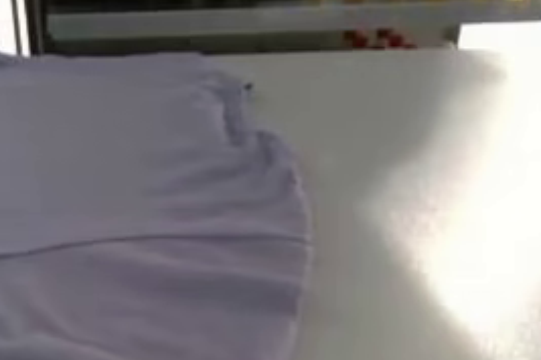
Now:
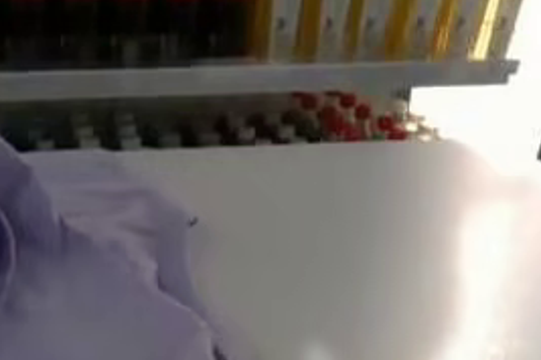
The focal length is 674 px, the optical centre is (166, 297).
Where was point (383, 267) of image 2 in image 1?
[381, 119]
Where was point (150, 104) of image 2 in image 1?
[219, 41]
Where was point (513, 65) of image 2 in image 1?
out of view
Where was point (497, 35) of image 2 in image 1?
out of view
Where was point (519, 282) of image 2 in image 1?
[477, 127]
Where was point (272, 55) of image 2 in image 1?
out of view
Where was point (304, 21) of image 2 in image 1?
out of view
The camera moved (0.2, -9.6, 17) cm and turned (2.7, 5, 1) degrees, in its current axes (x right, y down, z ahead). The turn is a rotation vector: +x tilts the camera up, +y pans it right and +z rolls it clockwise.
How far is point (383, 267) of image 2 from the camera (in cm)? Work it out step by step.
In image 1: (381, 119)
Lens distortion: small
With the camera's turn undone = (381, 119) rotated by (-2.7, -5, -1) degrees = (313, 153)
Shift in y = 153 - 267 = -114 px
Pixels from centre = 153 - 297 = -144 px
Depth = (focal length · move down - pixels from centre · move ahead) / shift = (674 · (-9.6) - (-144) · 17) / (-114) = (-6470.4 - (-2448)) / (-114) = -4022.4 / (-114) = 35.3 cm
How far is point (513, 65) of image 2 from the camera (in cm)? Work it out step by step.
In image 1: out of view, so can't triangulate
Depth by eye ≈ 107.2 cm
